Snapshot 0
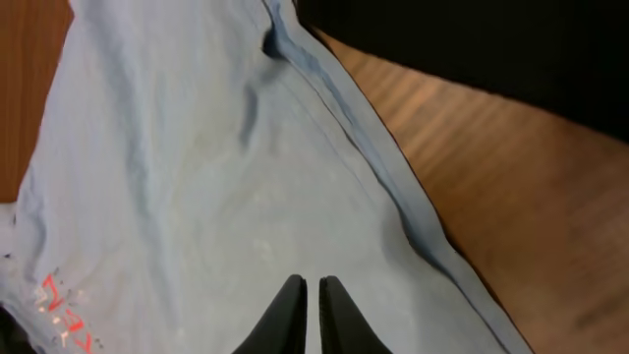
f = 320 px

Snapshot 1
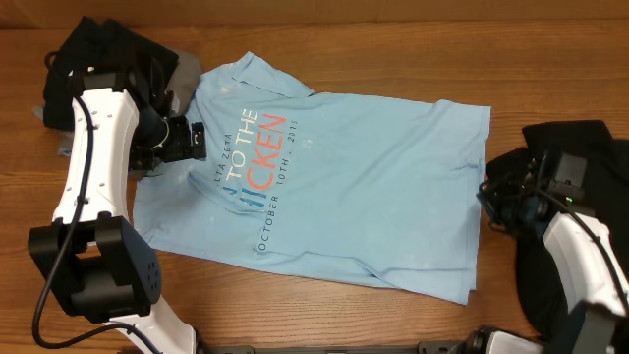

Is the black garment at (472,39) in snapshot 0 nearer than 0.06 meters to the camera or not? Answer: no
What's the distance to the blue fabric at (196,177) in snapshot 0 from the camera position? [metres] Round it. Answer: 0.20 meters
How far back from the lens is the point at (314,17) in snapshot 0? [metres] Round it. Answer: 0.13 meters
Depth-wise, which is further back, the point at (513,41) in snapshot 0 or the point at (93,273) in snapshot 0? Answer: the point at (93,273) in snapshot 0
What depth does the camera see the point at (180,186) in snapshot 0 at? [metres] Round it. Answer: 0.21 meters
